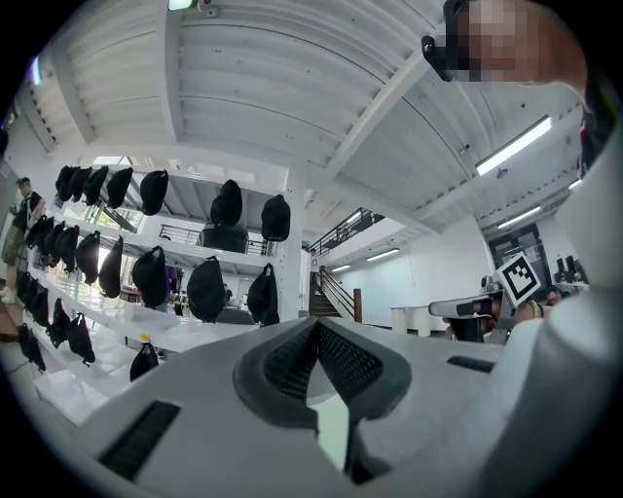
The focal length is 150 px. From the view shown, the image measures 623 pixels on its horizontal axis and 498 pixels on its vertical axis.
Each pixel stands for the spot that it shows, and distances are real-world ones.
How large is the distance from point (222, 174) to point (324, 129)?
218.3 centimetres

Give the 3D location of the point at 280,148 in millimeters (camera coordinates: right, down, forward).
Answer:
(-382, -1157, 1529)

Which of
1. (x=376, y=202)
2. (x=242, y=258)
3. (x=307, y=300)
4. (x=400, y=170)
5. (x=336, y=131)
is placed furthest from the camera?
(x=307, y=300)

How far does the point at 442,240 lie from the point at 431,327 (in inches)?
81.64

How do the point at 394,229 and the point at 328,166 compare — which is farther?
the point at 394,229

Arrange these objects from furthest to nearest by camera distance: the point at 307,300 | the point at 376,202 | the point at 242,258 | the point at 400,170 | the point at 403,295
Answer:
the point at 403,295 → the point at 307,300 → the point at 376,202 → the point at 400,170 → the point at 242,258

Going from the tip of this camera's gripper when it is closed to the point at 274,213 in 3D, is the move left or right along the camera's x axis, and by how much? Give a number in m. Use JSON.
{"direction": "left", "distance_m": 0.189}

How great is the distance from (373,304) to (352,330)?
508.7 cm

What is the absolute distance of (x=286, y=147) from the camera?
151.7 centimetres

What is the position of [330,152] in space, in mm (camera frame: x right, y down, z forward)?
(208, -1126, 1579)

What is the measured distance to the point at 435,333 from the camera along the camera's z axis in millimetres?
2446

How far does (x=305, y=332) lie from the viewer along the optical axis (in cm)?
9.0

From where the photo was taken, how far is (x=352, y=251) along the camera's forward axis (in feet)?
13.85

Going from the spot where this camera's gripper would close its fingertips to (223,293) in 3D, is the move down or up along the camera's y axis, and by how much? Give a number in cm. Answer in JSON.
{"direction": "down", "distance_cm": 13.9}

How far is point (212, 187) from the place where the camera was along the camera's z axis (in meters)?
0.73

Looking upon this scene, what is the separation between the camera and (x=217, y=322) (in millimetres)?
902

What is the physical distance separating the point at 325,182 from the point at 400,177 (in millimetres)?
1124

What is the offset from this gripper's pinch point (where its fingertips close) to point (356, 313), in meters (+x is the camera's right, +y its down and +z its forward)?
(1.077, 1.643, 3.267)

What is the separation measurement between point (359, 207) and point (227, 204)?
419.0 cm

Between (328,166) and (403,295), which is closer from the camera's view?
(328,166)

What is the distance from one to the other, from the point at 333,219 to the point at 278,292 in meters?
4.71

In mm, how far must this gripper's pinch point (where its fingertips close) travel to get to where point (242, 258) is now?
615

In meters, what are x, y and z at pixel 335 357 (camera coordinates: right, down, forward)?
(0.014, 0.073, 0.082)

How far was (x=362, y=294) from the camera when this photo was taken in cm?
485.8

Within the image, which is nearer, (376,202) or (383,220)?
(376,202)

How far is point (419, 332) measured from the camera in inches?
105.55

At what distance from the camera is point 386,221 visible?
3.27 metres
